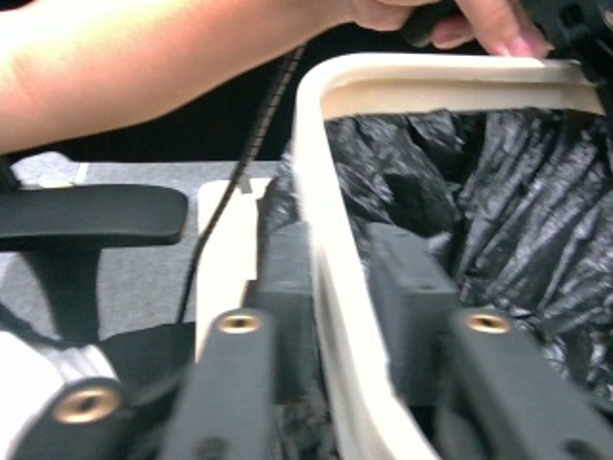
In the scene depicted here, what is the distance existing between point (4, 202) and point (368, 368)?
548 millimetres

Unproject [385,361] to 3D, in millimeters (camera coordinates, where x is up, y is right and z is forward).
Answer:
(-25, 15, 80)

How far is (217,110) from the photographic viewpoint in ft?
4.34

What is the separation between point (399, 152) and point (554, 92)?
3.23 inches

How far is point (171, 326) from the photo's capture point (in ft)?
1.75

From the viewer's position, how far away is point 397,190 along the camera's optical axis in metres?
0.19

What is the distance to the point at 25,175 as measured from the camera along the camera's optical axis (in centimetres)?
138.6

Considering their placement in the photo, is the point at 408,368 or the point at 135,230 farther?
the point at 135,230

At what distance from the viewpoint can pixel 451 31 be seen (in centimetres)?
21.4

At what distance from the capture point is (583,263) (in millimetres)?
185

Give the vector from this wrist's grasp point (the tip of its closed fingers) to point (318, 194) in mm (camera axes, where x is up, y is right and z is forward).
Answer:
(16, -4, 5)

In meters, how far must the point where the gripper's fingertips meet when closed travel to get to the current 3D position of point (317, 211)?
0.01

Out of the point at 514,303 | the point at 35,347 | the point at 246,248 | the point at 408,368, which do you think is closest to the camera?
the point at 408,368

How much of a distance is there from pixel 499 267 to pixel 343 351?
0.13m

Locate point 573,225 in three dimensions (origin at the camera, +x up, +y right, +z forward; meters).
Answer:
(0.002, 0.123, 0.191)

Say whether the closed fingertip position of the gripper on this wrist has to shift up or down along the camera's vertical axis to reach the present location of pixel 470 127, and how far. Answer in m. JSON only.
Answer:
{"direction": "up", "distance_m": 0.056}

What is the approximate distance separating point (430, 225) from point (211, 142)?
1.32 meters

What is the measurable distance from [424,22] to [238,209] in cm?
40.5

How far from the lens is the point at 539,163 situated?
201mm

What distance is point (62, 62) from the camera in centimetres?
29.9

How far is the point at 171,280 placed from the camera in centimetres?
124.7

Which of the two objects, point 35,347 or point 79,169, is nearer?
point 35,347

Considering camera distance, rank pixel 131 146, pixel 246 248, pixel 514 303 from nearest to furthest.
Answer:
pixel 514 303 → pixel 246 248 → pixel 131 146

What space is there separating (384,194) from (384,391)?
0.406 feet

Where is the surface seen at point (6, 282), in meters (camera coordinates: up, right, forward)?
(-0.153, -0.872, 1.192)

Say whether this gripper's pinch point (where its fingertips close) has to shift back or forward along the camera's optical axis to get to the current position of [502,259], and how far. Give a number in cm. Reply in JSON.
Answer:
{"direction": "forward", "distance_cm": 7.8}

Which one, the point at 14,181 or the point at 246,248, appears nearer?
the point at 246,248
